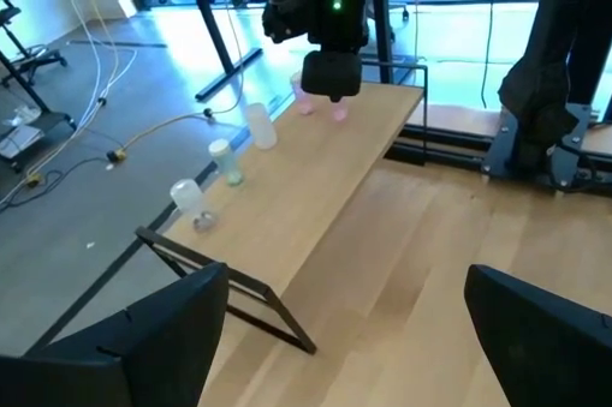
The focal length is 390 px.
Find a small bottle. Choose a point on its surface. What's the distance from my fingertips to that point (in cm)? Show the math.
Where the fingertips would meet: pixel (347, 287), depth ≈ 11.0 cm
Small bottle: pixel (220, 150), depth ≈ 48.5 cm
Ahead = object depth - fingertip depth = 48.5 - 11.0 = 37.5 cm
Right of the fingertips ≈ -12.4 cm
Down from the fingertips ≈ -10.5 cm
Total distance = sqrt(ahead^2 + right^2 + down^2) = sqrt(37.5^2 + (-12.4)^2 + (-10.5)^2) = 40.9 cm
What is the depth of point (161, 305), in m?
0.080
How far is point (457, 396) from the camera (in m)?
0.426
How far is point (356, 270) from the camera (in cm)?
56.8
